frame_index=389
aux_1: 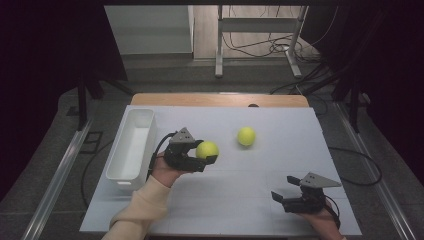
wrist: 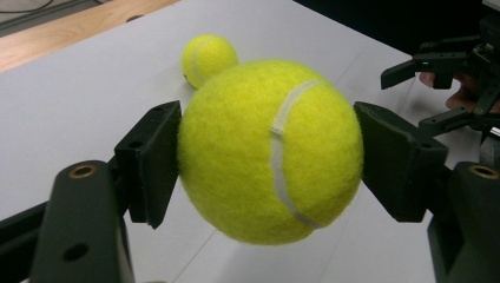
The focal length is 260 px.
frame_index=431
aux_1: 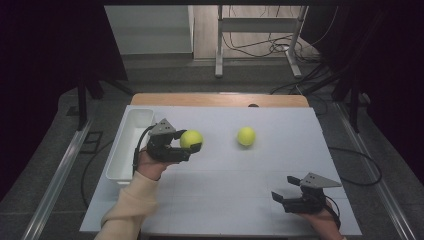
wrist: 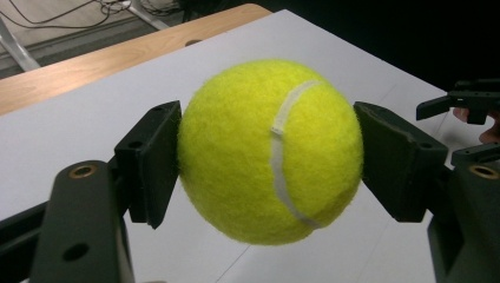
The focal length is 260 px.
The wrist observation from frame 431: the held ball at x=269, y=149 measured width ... 66 mm
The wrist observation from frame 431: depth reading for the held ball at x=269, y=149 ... 76 mm
